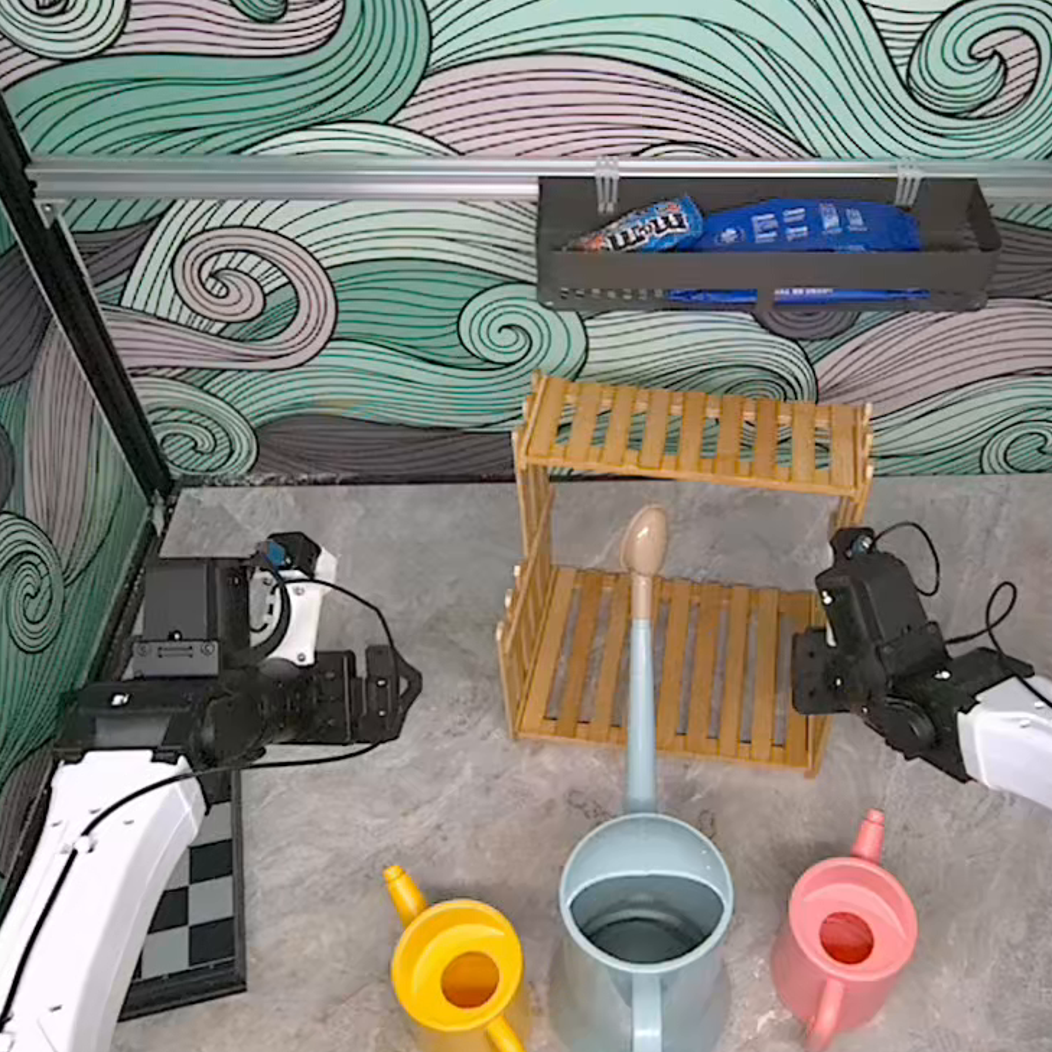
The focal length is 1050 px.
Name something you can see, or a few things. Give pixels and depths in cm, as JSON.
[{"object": "yellow watering can", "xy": [459, 964], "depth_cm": 76.9}, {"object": "pink watering can", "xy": [852, 922], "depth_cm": 78.4}, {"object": "wooden two-tier shelf", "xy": [735, 505], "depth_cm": 122.6}, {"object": "black and white checkerboard", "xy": [196, 948], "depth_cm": 84.7}, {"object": "blue snack bag", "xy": [761, 222], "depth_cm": 94.3}, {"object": "M&M candy bag", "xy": [673, 225], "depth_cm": 93.4}]
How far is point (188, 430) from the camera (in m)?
1.230
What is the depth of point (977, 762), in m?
0.635
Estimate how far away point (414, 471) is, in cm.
126.1
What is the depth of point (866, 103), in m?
0.936
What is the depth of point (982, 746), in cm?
62.8
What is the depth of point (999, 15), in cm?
87.9
